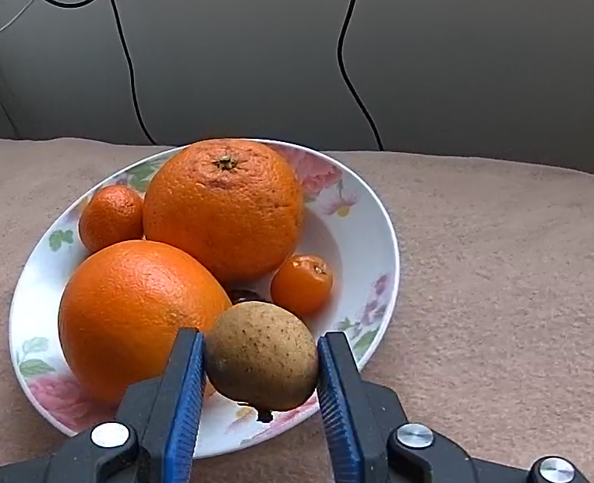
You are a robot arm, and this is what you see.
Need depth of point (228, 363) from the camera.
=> 11.1 cm
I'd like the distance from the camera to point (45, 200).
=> 30.8 cm
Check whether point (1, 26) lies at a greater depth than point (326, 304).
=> yes
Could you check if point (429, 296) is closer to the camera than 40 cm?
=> yes
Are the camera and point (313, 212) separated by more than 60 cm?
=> no
